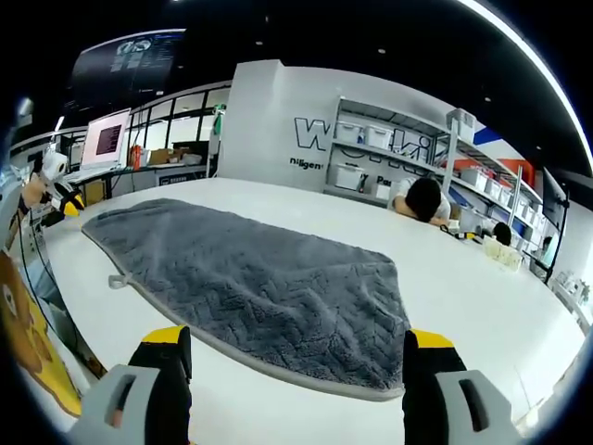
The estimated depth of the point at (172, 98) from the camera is 2.94 m.
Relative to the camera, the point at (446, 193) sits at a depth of 1.92 m.
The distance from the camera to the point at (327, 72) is 2.10 m.
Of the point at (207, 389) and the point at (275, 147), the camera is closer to the point at (207, 389).
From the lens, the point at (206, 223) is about 0.39 m away.
